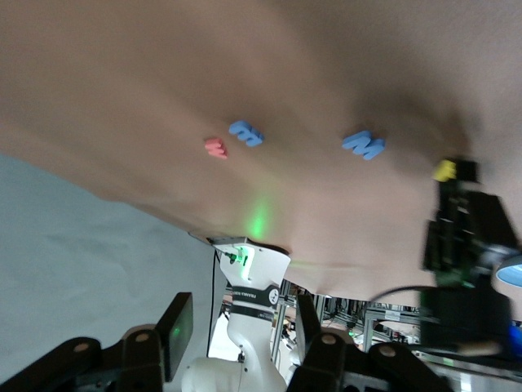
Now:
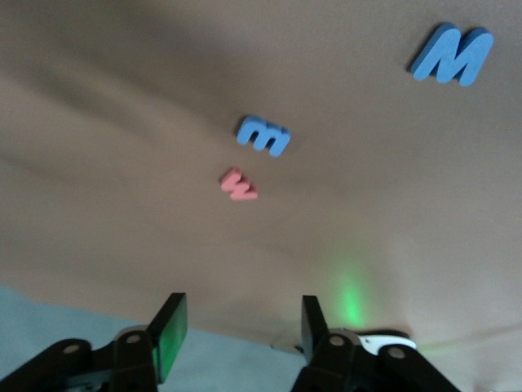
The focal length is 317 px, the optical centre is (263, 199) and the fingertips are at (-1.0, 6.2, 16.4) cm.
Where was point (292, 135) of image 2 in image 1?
[264, 141]
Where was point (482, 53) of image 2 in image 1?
[377, 151]
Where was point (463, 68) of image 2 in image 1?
[367, 152]
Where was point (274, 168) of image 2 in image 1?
[245, 151]
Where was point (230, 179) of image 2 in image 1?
[213, 144]
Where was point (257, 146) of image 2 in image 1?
[240, 137]
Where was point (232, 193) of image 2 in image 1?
[210, 151]
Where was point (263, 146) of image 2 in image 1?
[243, 139]
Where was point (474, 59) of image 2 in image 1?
[373, 151]
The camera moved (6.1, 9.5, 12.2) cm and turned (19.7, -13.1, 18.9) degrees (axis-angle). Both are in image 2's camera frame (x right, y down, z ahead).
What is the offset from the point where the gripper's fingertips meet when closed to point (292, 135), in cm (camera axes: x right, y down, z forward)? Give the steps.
Match in image 1: (264, 141)
Lens distortion: small
With the camera's turn undone = (264, 141) rotated by (-19.7, 13.1, -18.9) degrees = (336, 240)
Parallax in y = 240 - 135 = 105 px
Pixels from centre = 240 - 199 = 41 px
Depth = (focal length · move down - pixels from centre · move ahead) / parallax = (317 · 9.5 - 41 · 12.2) / 105 = (3011.5 - 500.2) / 105 = 2511.3 / 105 = 23.9 cm
Right of the camera = (x - centre x) · depth / focal length = (292 - 263) · 23.9 / 317 = 2.2 cm
Down from the camera = (y - centre y) · depth / focal length = (135 - 199) · 23.9 / 317 = -4.8 cm
From the fingertips = (right, down, depth) - fingertips = (2.2, -4.8, 23.9) - (-1.0, 6.2, 16.4) = (3.2, -11.0, 7.5) cm
Between the fingers? no
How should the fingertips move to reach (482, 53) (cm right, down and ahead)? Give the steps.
Match in image 1: (377, 151)
Lens distortion: small
With the camera's turn undone = (377, 151) rotated by (-19.7, 13.1, -18.9) degrees = (458, 209)
Parallax in y = 209 - 53 = 156 px
Pixels from centre = 209 - 199 = 10 px
Depth = (focal length · move down - pixels from centre · move ahead) / parallax = (317 · 9.5 - 10 · 12.2) / 156 = (3011.5 - 122) / 156 = 2889.5 / 156 = 18.5 cm
Right of the camera = (x - centre x) · depth / focal length = (482 - 263) · 18.5 / 317 = 12.8 cm
Down from the camera = (y - centre y) · depth / focal length = (53 - 199) · 18.5 / 317 = -8.5 cm
From the fingertips = (right, down, depth) - fingertips = (12.8, -8.5, 18.5) - (-1.0, 6.2, 16.4) = (13.8, -14.7, 2.1) cm
Between the fingers? no
